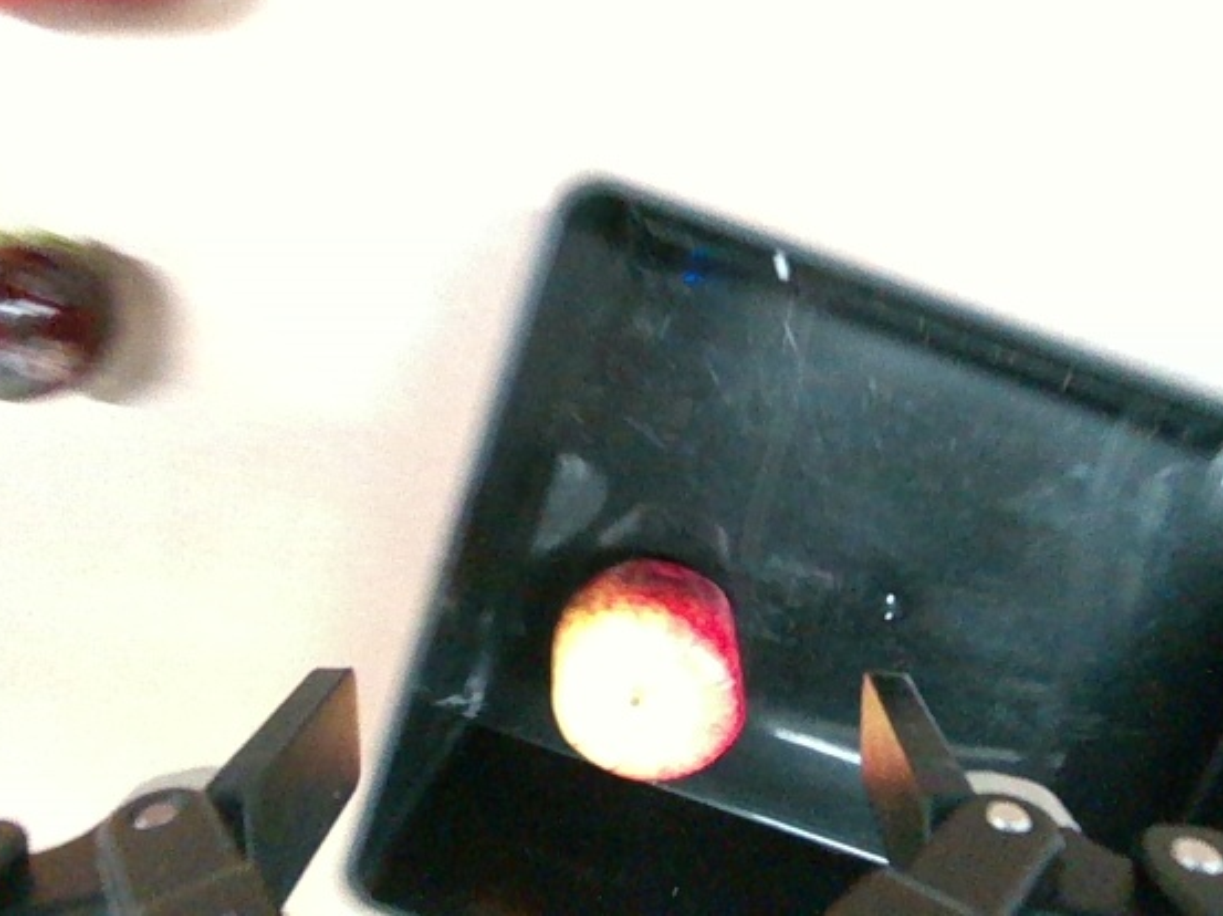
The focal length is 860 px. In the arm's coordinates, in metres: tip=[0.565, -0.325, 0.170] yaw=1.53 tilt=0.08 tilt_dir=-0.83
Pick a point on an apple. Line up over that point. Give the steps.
Apple: pixel (649, 684)
Spot straight below the gripper: (662, 487)
Offset right in the image: about -0.002 m
Offset up in the image: about -0.051 m
Image right, in the arm's axes = (cos(yaw), sin(yaw)) = (cos(1.53), sin(1.53)) = (0.041, 0.999)
Image up, in the arm's axes = (-sin(yaw), cos(yaw)) = (-0.999, 0.041)
Move = offset right * image right + offset up * image up = -0.002 * (0.041, 0.999) + (-0.051) * (-0.999, 0.041) = (0.051, -0.004) m
Goal = tip + move = (0.565, -0.325) + (0.051, -0.004) = (0.616, -0.329) m
Length of the move = sqrt(0.051^2 + (-0.004)^2) = 0.051 m
Lined up before the move (within 0.02 m)? 0.051 >= 0.02, so no
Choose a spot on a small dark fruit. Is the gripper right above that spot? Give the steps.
Small dark fruit: pixel (29, 297)
Spot straight below the gripper: (662, 487)
Offset right in the image: about -0.221 m
Offset up in the image: about 0.080 m
Image right, in the arm's axes = (cos(yaw), sin(yaw)) = (cos(1.53), sin(1.53)) = (0.041, 0.999)
Image up, in the arm's axes = (-sin(yaw), cos(yaw)) = (-0.999, 0.041)
Move = offset right * image right + offset up * image up = -0.221 * (0.041, 0.999) + 0.080 * (-0.999, 0.041) = (-0.089, -0.217) m
Goal = tip + move = (0.565, -0.325) + (-0.089, -0.217) = (0.476, -0.542) m
Length of the move = sqrt((-0.089)^2 + (-0.217)^2) = 0.235 m
Lined up (within 0.02 m)? 0.235 >= 0.02, so no
